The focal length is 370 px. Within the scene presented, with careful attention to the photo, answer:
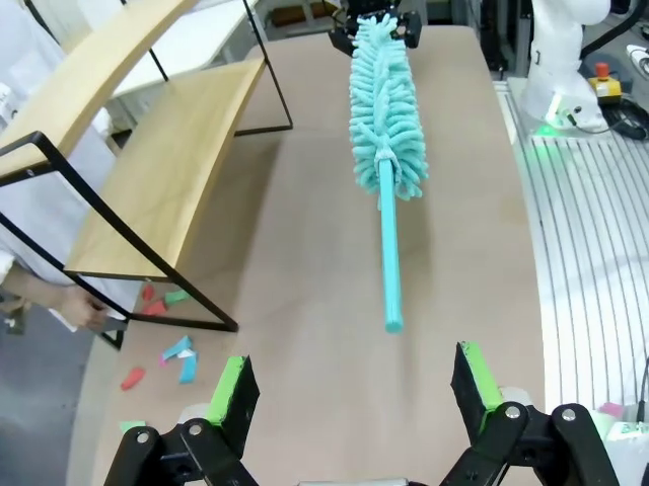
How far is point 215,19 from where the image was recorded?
45.53 inches

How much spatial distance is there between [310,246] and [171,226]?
0.679 feet

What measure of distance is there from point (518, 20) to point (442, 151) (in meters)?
1.627

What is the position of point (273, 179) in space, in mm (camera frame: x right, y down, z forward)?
(-94, -119, 615)

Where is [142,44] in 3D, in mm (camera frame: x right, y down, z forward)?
(-173, -191, 274)

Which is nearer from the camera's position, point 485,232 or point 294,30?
point 485,232

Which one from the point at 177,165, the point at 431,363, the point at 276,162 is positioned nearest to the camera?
the point at 431,363

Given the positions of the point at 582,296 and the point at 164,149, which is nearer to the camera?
the point at 164,149

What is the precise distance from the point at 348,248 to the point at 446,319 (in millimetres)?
167

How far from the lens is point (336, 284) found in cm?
48.8

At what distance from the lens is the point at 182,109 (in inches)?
20.29

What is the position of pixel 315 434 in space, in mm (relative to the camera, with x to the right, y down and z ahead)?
(-15, 215, 390)

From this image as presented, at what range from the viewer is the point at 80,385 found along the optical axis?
144.7 centimetres

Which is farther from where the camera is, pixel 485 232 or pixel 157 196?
pixel 485 232

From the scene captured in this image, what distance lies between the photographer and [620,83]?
0.679 metres

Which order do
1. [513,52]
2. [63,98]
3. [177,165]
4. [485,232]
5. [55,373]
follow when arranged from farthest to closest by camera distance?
[513,52]
[55,373]
[485,232]
[177,165]
[63,98]

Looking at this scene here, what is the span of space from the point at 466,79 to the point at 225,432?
0.760 m

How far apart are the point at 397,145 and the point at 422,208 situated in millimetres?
248

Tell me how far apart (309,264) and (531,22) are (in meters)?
1.898

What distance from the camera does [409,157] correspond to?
300mm

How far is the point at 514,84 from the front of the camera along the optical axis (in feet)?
2.695

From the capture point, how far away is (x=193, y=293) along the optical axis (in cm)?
37.9

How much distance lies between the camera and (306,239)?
1.756ft
